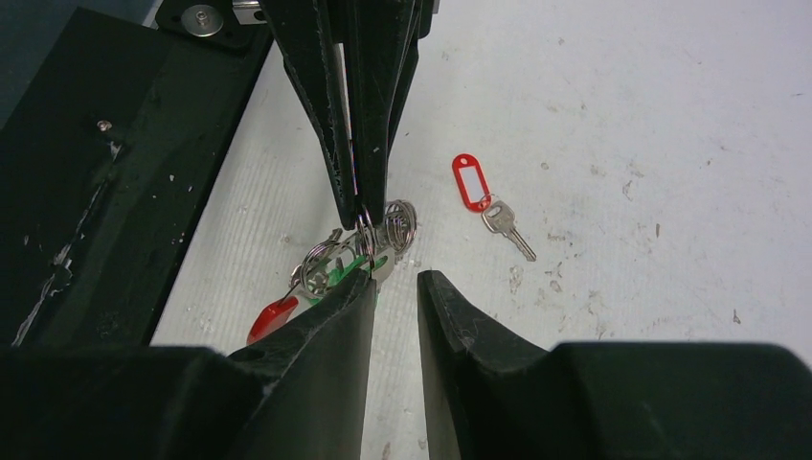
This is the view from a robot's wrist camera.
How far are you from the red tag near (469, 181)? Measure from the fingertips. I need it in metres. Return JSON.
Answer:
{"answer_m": 0.191}
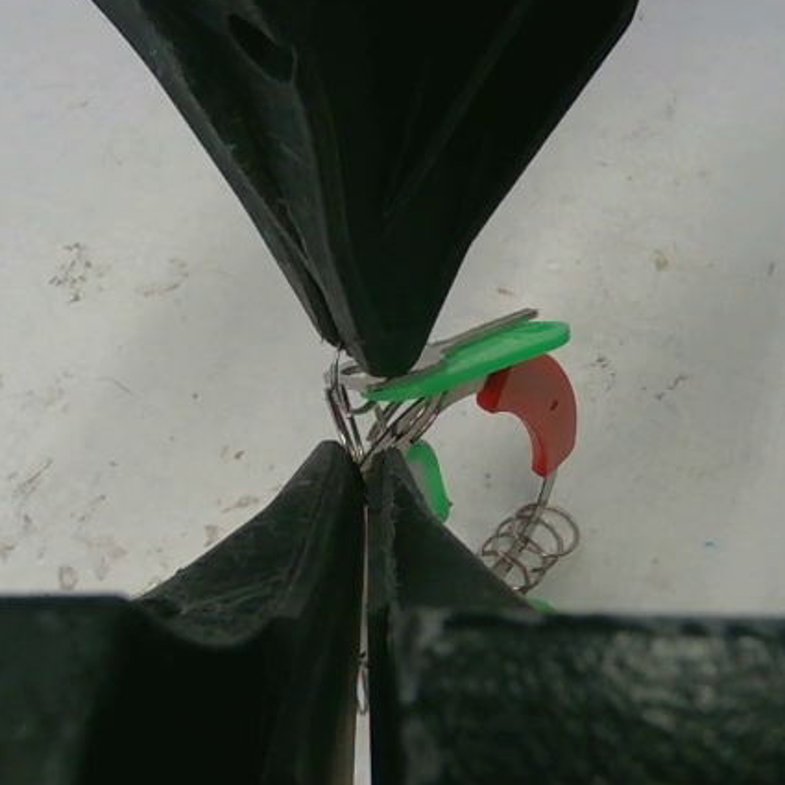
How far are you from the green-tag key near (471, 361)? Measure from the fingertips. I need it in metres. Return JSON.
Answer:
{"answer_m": 0.032}
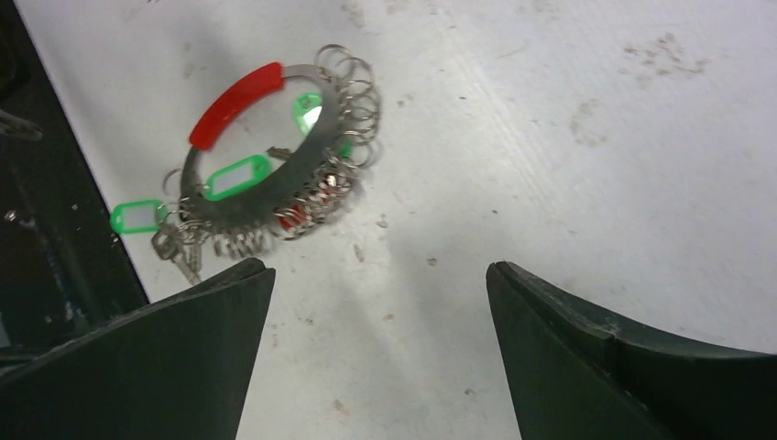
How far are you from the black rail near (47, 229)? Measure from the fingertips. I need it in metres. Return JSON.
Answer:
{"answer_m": 0.302}
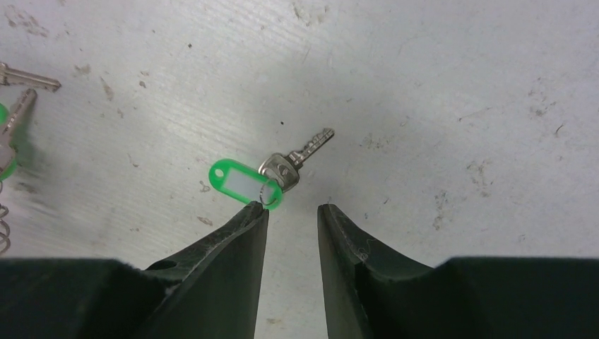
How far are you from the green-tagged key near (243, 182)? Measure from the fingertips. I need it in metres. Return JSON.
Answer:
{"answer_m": 0.058}
